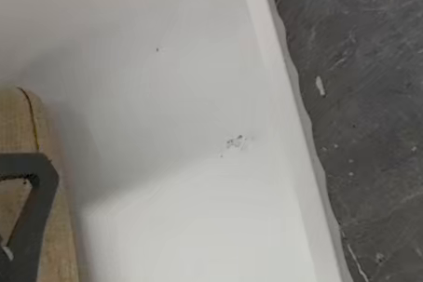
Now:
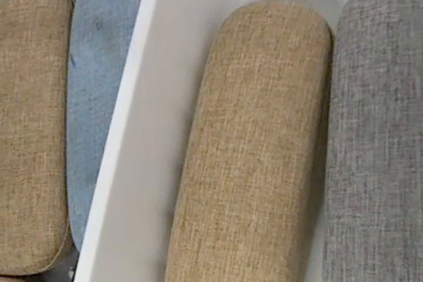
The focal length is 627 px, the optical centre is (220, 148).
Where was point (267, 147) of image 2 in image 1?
out of view
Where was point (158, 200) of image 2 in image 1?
out of view
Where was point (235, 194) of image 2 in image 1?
out of view
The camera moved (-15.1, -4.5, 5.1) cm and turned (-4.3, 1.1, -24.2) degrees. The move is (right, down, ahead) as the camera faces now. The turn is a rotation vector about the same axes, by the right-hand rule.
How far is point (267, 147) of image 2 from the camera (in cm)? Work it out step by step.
Same point in image 1: out of view, so can't triangulate
Depth ≈ 27.1 cm
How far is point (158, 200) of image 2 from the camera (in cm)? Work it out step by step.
Same point in image 1: out of view, so can't triangulate
Depth ≈ 28.0 cm
